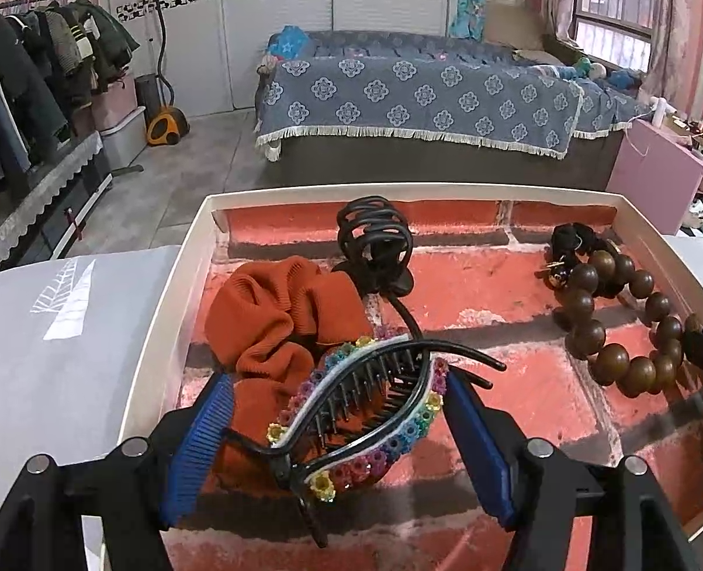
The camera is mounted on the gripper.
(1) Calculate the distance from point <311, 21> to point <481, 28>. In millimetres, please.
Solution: Looks like 1546 mm.
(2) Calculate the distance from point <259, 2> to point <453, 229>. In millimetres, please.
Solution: Looks like 3172 mm.
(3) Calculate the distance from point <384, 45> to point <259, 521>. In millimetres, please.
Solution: Looks like 3049 mm.
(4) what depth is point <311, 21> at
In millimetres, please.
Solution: It's roughly 2450 mm from the lens.
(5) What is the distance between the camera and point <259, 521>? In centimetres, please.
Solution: 11.2 cm or so.
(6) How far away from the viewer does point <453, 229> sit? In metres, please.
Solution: It's roughly 0.247 m from the lens.
